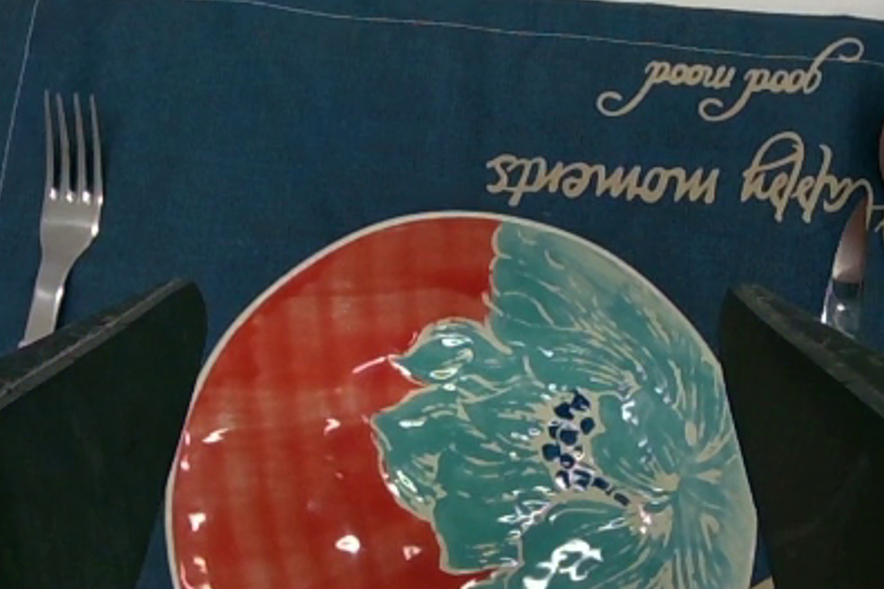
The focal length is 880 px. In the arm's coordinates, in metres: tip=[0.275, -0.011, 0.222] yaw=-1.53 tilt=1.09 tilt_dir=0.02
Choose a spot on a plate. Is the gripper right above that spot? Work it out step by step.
Plate: pixel (460, 498)
Where the gripper would land: (458, 348)
Error right in the image ≈ 0.002 m
Error up in the image ≈ -0.057 m
Image right, in the arm's axes = (cos(yaw), sin(yaw)) = (cos(-1.53), sin(-1.53)) = (0.041, -0.999)
Image up, in the arm's axes = (-sin(yaw), cos(yaw)) = (0.999, 0.041)
Move = error right * image right + error up * image up = 0.002 * (0.041, -0.999) + (-0.057) * (0.999, 0.041) = (-0.057, -0.004) m
New position = tip + move = (0.275, -0.011) + (-0.057, -0.004) = (0.218, -0.015) m
Length of the move = sqrt((-0.057)^2 + (-0.004)^2) = 0.057 m
Lined up (within 0.02 m)? 0.057 >= 0.02, so no
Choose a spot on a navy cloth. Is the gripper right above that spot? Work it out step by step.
Navy cloth: pixel (291, 108)
Where the gripper would land: (458, 348)
Error right in the image ≈ -0.071 m
Error up in the image ≈ 0.099 m
Image right, in the arm's axes = (cos(yaw), sin(yaw)) = (cos(-1.53), sin(-1.53)) = (0.041, -0.999)
Image up, in the arm's axes = (-sin(yaw), cos(yaw)) = (0.999, 0.041)
Move = error right * image right + error up * image up = -0.071 * (0.041, -0.999) + 0.099 * (0.999, 0.041) = (0.096, 0.075) m
New position = tip + move = (0.275, -0.011) + (0.096, 0.075) = (0.371, 0.064) m
Length of the move = sqrt(0.096^2 + 0.075^2) = 0.122 m
Lined up (within 0.02 m)? 0.122 >= 0.02, so no
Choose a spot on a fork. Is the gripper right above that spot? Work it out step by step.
Fork: pixel (72, 199)
Where the gripper would land: (458, 348)
Error right in the image ≈ -0.159 m
Error up in the image ≈ 0.060 m
Image right, in the arm's axes = (cos(yaw), sin(yaw)) = (cos(-1.53), sin(-1.53)) = (0.041, -0.999)
Image up, in the arm's axes = (-sin(yaw), cos(yaw)) = (0.999, 0.041)
Move = error right * image right + error up * image up = -0.159 * (0.041, -0.999) + 0.060 * (0.999, 0.041) = (0.053, 0.161) m
New position = tip + move = (0.275, -0.011) + (0.053, 0.161) = (0.328, 0.150) m
Length of the move = sqrt(0.053^2 + 0.161^2) = 0.169 m
Lined up (within 0.02 m)? 0.169 >= 0.02, so no
